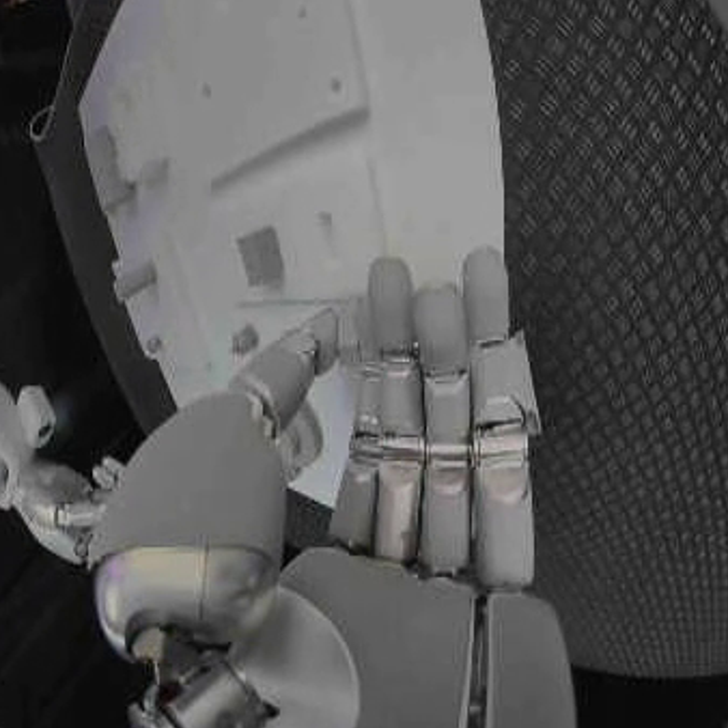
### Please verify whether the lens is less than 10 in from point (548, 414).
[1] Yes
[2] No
[1] Yes

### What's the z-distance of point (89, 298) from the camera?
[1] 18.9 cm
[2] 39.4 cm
[2] 39.4 cm

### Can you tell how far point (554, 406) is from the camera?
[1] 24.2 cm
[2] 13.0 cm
[2] 13.0 cm

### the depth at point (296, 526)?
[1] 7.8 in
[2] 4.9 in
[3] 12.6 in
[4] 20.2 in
[3] 12.6 in

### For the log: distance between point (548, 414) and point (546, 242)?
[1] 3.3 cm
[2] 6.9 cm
[2] 6.9 cm

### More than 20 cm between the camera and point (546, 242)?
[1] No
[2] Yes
[1] No

